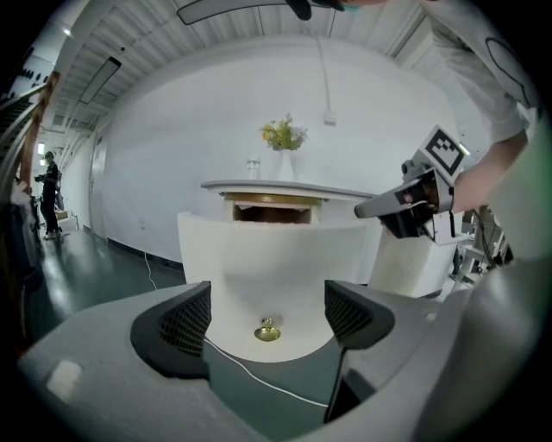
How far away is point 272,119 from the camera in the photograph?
2.675 feet

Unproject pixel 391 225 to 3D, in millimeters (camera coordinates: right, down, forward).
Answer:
(194, 11, 174)

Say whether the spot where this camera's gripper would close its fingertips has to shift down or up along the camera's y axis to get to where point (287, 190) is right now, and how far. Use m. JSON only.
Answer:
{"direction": "up", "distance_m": 0.119}

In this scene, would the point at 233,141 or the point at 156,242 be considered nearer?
the point at 233,141

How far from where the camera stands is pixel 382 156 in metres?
0.79

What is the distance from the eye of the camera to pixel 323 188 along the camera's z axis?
294 millimetres

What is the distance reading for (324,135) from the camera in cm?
80.1

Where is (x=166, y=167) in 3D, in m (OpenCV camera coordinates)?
(-0.963, -0.460, 0.927)

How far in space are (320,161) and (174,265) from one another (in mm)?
1508

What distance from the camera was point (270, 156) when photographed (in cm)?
85.5

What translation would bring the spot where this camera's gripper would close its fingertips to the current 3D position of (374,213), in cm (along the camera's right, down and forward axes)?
(14.4, -6.2, 5.9)

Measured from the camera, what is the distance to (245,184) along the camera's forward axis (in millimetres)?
271

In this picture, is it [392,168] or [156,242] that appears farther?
[156,242]

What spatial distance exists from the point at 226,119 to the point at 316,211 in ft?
3.29

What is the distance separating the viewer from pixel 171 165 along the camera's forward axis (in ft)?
3.02

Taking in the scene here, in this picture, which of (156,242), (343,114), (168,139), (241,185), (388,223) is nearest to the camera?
(388,223)

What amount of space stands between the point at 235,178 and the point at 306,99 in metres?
0.82

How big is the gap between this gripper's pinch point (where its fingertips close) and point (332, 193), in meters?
0.28

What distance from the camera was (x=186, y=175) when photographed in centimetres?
91.9

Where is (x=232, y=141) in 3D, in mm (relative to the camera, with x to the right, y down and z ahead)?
(-312, -581, 860)

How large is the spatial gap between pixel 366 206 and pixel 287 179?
17.92 inches

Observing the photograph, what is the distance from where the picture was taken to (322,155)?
0.82 m

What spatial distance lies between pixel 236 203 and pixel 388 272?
2.614 feet

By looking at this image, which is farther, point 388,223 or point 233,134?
point 233,134

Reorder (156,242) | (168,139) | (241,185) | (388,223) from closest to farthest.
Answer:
(388,223)
(241,185)
(168,139)
(156,242)

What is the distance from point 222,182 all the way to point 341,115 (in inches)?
41.94

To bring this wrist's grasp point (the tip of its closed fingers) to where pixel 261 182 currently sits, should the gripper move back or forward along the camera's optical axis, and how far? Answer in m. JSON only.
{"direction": "forward", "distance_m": 0.158}
